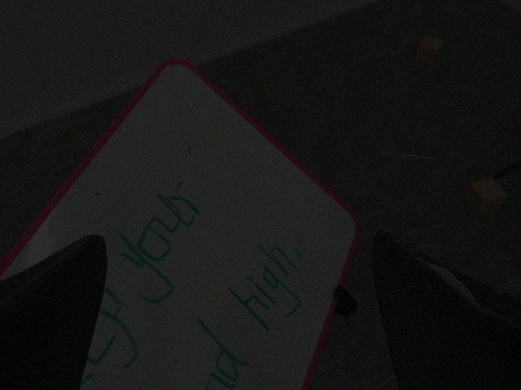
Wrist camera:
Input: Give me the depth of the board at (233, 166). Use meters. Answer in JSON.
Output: {"answer_m": 0.44}
